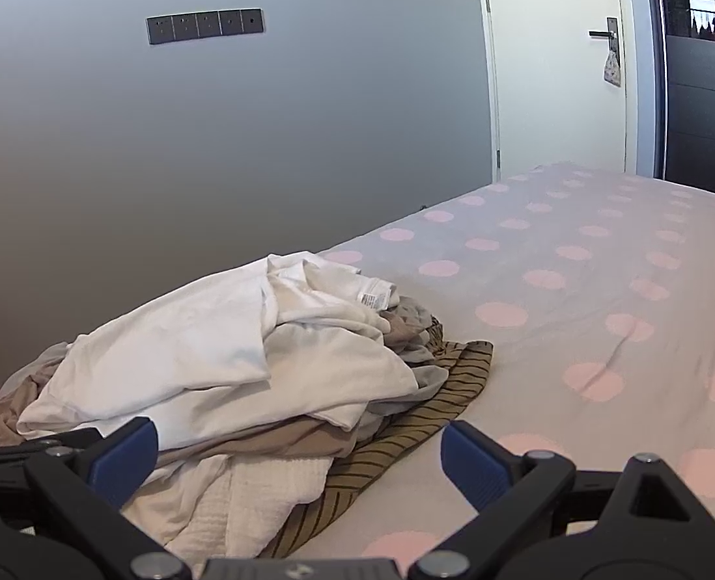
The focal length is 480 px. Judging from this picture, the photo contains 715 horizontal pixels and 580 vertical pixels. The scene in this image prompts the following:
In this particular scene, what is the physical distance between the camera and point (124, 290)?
144.3 centimetres

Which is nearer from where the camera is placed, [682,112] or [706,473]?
[706,473]

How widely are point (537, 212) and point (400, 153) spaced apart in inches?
47.04

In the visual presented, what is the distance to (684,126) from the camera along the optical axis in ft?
6.311

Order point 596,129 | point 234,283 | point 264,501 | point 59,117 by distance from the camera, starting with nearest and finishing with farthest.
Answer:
point 264,501 < point 234,283 < point 59,117 < point 596,129

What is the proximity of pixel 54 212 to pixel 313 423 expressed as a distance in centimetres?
124.0

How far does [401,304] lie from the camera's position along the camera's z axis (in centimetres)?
57.0

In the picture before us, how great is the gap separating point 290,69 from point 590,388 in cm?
155.9

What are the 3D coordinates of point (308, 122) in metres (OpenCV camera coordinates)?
(-0.176, -0.634, 1.767)

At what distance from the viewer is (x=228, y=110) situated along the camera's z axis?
1530mm

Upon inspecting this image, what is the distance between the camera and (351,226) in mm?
2057

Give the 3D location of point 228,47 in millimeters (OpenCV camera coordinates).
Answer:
(-414, -822, 1461)

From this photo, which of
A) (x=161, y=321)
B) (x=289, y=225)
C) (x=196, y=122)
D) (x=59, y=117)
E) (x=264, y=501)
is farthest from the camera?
(x=289, y=225)

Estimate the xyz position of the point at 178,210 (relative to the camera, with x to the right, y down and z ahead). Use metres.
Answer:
(-0.578, -0.265, 1.507)

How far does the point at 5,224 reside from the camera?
1.117 meters

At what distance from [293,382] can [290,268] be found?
0.513 feet

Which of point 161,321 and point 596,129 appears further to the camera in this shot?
point 596,129

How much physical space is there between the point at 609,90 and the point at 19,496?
2.645 meters

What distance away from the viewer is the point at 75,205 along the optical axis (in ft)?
4.126

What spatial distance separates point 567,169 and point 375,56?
37.52 inches

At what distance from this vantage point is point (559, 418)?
17.62 inches

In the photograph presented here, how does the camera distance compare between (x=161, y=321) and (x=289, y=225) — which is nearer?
(x=161, y=321)

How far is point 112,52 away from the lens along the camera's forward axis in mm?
1205
